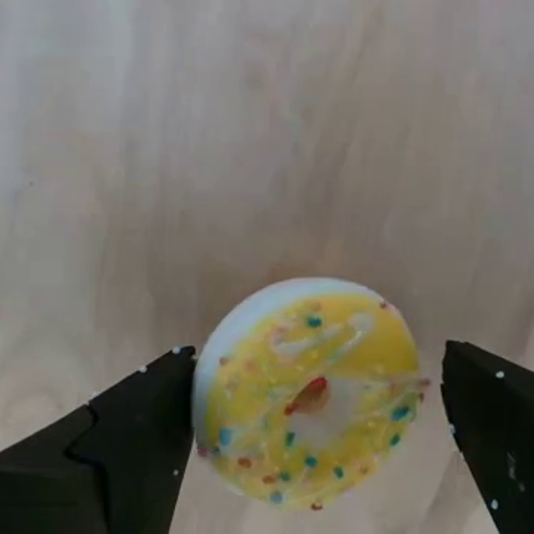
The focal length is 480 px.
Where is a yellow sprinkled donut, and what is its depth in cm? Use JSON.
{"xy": [307, 384], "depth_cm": 9.0}
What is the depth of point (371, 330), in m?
0.091
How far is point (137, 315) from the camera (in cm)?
11.8
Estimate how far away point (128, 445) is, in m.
0.067
